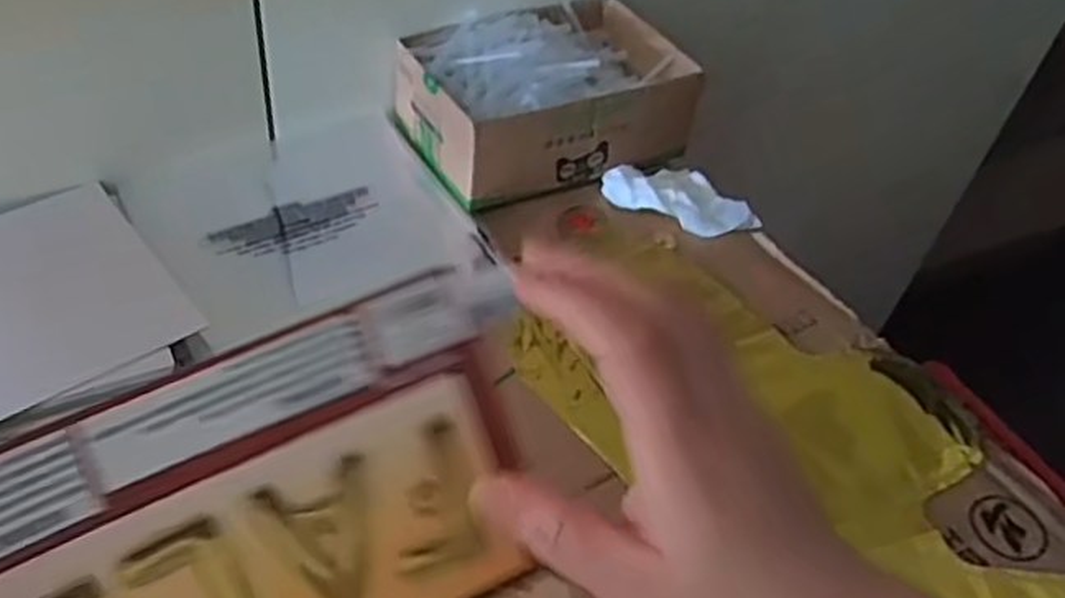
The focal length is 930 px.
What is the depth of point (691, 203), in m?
0.624
